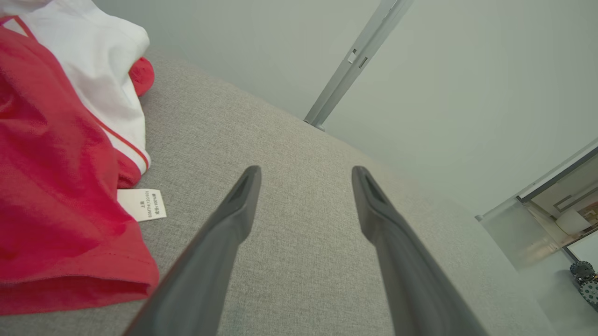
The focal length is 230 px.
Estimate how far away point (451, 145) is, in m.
0.79
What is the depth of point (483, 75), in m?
0.63
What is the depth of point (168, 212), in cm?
17.4
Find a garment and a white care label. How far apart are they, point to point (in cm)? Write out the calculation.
Garment: pixel (56, 186), depth ≈ 12.3 cm
White care label: pixel (142, 205), depth ≈ 16.3 cm
Gap across the image ≈ 3.0 cm
Depth gap = 16.3 - 12.3 = 4.0 cm
Distance = sqrt(gap across the image^2 + depth gap^2) = sqrt(3.0^2 + 4.0^2) = 5.0 cm
